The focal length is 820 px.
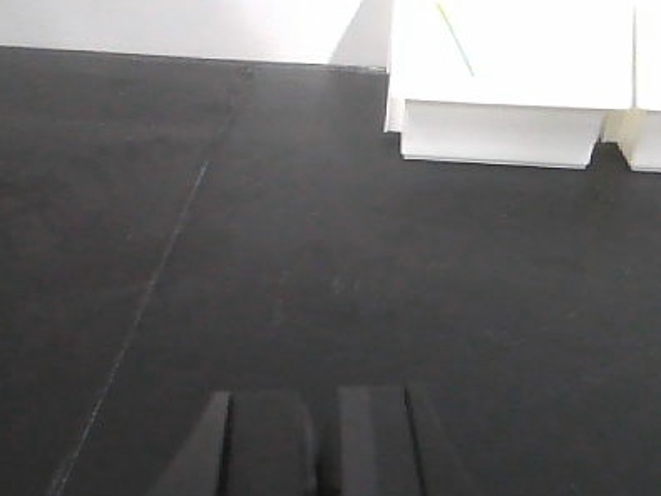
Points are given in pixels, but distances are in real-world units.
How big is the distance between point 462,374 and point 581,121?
0.248 meters

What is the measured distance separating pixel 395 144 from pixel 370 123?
43 millimetres

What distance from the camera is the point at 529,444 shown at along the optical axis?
13.71 inches

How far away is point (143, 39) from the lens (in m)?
0.773

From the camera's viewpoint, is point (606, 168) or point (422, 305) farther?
point (606, 168)

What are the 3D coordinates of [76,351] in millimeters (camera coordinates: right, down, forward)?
(-120, 49, 390)

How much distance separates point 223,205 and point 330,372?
6.93 inches

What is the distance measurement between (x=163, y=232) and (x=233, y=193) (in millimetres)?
65

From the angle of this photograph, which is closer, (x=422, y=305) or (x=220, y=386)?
(x=220, y=386)

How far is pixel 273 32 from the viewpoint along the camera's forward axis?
76.3 cm

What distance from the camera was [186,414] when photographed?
1.165ft

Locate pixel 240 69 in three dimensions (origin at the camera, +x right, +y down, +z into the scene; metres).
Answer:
(-0.081, -0.160, 0.739)

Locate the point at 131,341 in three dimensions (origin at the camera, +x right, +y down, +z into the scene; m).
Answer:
(-0.096, 0.045, 0.399)

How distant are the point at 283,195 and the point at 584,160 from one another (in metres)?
0.213

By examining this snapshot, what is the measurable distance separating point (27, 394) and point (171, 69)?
0.435 meters

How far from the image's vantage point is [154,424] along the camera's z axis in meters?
0.349

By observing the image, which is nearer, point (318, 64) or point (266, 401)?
point (266, 401)

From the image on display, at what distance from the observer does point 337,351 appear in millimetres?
397

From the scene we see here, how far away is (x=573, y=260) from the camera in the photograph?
479 millimetres

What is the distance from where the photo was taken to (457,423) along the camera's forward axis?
14.09 inches

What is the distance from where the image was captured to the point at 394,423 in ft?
0.337

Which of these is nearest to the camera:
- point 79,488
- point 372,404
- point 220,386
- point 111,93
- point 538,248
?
point 372,404

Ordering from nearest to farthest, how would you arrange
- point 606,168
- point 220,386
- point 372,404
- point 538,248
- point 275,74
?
1. point 372,404
2. point 220,386
3. point 538,248
4. point 606,168
5. point 275,74
